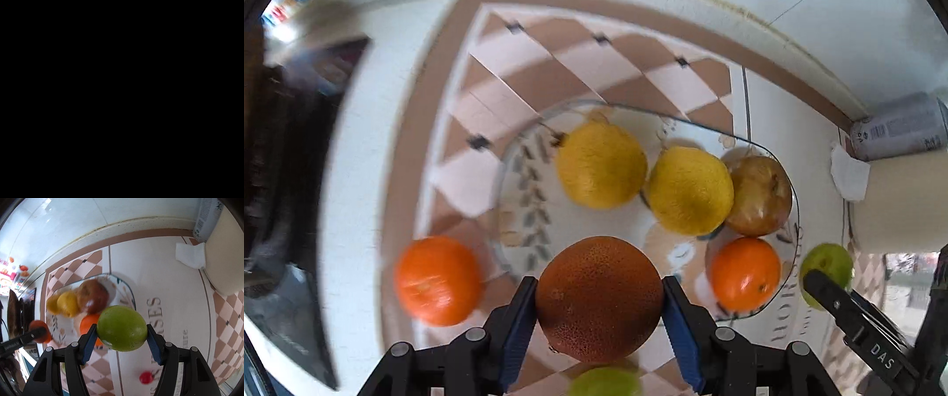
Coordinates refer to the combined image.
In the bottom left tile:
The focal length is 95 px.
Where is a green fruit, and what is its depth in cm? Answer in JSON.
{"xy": [122, 328], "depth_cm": 8.9}
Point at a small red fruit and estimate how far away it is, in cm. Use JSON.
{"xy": [145, 377], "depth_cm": 14.0}
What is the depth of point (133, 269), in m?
0.209
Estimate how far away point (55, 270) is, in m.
0.299
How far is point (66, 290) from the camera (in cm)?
22.7
